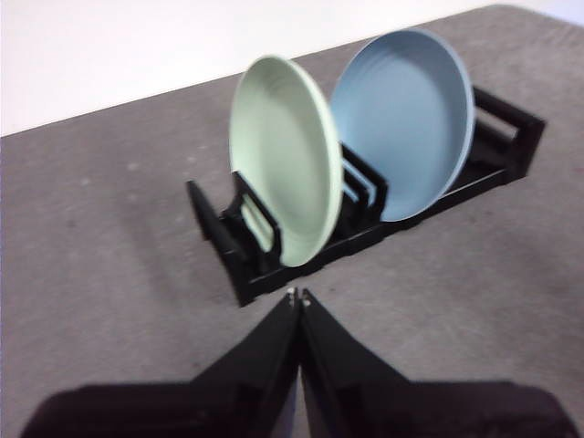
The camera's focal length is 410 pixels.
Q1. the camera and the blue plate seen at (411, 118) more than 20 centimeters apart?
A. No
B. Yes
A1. B

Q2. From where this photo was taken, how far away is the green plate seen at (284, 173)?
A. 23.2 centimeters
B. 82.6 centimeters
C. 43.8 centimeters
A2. C

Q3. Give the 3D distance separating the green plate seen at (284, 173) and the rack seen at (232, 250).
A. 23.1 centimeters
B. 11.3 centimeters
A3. B

